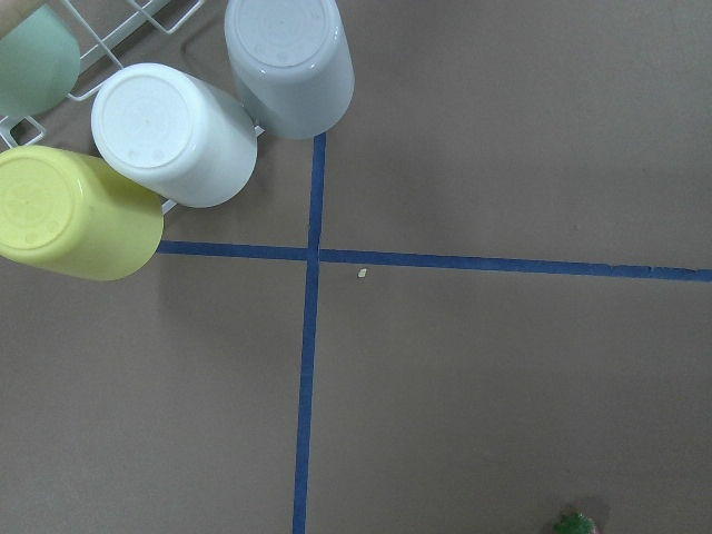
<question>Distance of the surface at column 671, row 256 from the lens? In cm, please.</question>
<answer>around 40.6 cm</answer>
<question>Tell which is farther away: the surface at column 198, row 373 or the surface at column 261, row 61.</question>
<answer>the surface at column 198, row 373</answer>
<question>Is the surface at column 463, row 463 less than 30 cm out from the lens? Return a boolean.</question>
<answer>false</answer>
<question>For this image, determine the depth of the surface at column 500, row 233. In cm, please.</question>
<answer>around 40.4 cm</answer>
